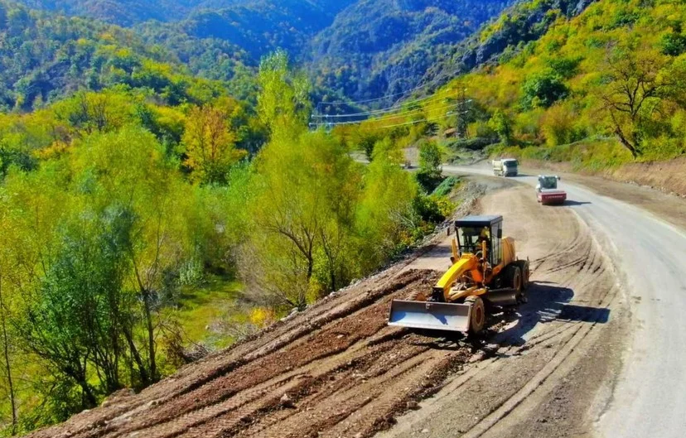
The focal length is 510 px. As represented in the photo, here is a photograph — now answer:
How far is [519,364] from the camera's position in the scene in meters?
10.4

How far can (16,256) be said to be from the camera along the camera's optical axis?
16.7 metres

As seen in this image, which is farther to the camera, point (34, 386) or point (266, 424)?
point (34, 386)

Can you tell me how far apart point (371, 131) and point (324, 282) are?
53914mm

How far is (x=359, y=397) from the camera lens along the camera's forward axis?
940 cm

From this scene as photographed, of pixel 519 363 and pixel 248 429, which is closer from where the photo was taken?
pixel 248 429

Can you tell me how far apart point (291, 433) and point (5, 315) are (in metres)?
12.5

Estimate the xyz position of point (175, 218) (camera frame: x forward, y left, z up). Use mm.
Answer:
(21797, 7142, 35)

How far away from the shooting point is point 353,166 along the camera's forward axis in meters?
27.2

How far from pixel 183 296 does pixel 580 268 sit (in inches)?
899

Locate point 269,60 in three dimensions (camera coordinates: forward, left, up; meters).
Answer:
(39.84, 5.71, 12.31)

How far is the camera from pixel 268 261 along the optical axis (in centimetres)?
2459

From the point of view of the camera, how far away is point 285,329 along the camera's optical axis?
14.2m

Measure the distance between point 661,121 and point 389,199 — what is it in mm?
24842

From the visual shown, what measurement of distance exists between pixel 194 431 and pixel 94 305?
34.0 feet

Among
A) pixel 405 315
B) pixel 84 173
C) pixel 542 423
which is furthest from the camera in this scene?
pixel 84 173

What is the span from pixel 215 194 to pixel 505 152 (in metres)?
41.8

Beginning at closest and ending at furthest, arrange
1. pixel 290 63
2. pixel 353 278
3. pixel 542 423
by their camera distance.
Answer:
pixel 542 423
pixel 353 278
pixel 290 63

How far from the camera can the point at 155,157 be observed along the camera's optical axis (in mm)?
21547

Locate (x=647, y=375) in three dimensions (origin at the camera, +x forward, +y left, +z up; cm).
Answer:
(962, -572, -294)

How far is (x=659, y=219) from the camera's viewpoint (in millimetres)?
25016

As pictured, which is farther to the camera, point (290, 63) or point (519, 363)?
point (290, 63)

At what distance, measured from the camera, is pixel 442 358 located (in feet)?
35.2
